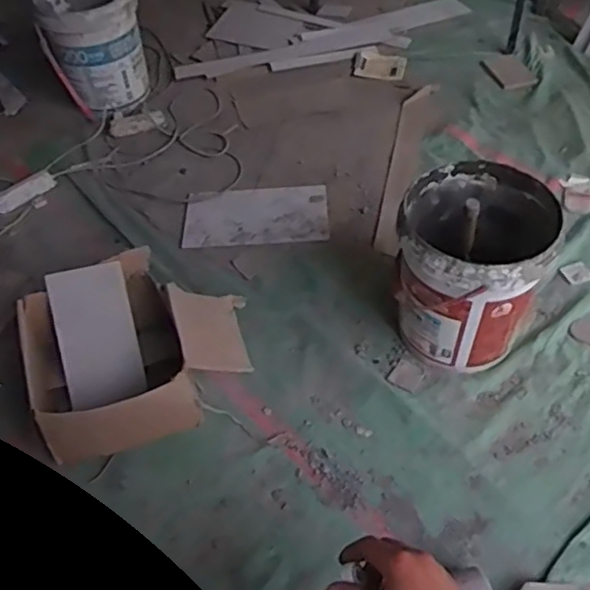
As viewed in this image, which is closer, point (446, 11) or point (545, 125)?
point (545, 125)

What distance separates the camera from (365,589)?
64.3 cm

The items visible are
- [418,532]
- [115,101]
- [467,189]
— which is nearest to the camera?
[418,532]

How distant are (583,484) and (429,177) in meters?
0.679

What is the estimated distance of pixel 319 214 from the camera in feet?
5.676

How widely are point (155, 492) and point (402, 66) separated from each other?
167.0 cm

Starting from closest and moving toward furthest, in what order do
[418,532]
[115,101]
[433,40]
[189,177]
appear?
[418,532]
[189,177]
[115,101]
[433,40]

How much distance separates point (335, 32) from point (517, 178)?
130.8 centimetres

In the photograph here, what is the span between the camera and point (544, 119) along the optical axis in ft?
6.511

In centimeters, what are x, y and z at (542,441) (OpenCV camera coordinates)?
(50.7, 30.0, 128.6)

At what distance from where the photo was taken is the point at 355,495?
4.054ft

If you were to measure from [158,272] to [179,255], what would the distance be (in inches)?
4.20

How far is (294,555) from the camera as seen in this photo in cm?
117.8

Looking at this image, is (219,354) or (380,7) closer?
(219,354)

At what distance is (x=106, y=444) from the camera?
1.250 meters

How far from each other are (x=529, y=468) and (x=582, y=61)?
5.209ft

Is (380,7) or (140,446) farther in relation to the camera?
(380,7)

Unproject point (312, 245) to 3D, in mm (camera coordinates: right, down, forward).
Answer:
(46, -130, 1665)

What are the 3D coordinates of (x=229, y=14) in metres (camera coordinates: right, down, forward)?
(-0.254, -1.093, 2.444)

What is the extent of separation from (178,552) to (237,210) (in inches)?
36.61

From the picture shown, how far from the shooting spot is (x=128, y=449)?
1.281 m

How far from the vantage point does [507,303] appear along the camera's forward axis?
1.207m

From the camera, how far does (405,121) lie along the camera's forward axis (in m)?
2.003
